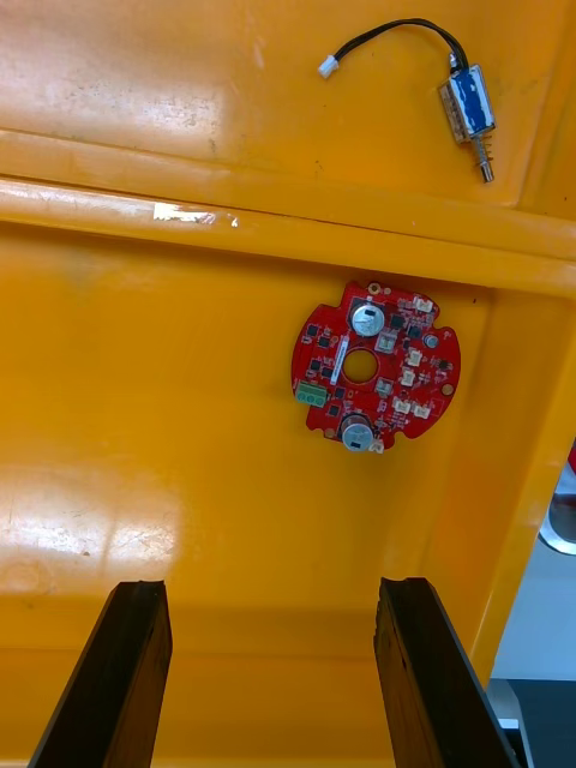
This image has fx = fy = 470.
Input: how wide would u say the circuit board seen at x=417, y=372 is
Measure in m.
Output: ~0.092 m.
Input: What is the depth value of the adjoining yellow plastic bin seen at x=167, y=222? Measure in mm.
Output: ~176 mm.
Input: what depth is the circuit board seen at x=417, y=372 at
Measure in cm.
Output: ~26.0 cm.
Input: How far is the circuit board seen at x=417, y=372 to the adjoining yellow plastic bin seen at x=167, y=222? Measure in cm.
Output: ~15.5 cm.
